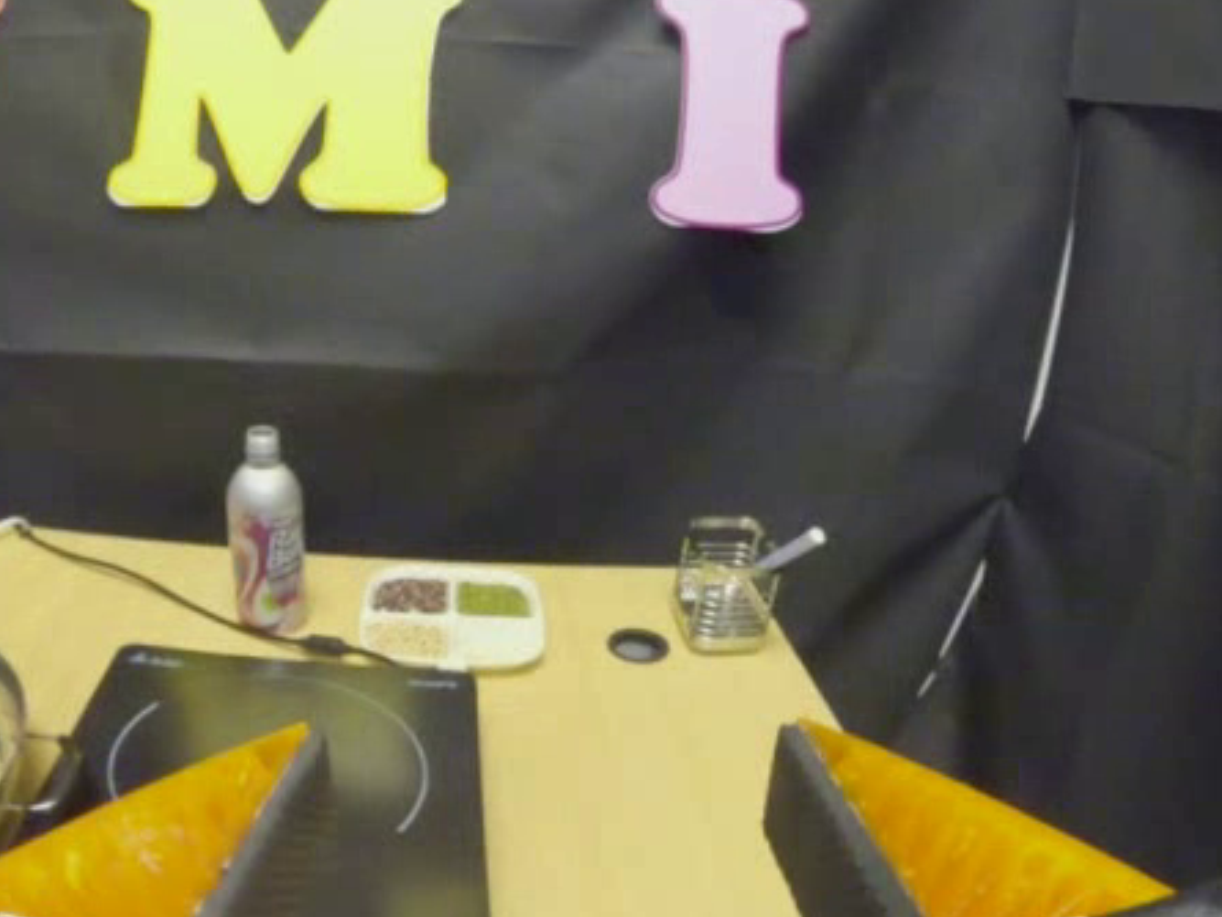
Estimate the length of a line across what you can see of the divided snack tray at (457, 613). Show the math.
Actual span ≈ 16.8 cm
Edge pixels: (361, 611), (542, 621)
Apparent span = √((542 − 361)² + (621 − 611)²) = 181 px
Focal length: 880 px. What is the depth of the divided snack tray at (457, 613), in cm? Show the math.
Distance from the camera = focal length × actual span / apparent span = 880 × 16.8 / 181 = 81.7 cm
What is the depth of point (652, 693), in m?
0.701
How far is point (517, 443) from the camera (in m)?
1.013
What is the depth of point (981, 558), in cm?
111.7
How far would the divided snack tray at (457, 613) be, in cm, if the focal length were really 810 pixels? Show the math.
Distance from the camera = focal length × actual span / apparent span = 810 × 16.8 / 181 = 75.2 cm
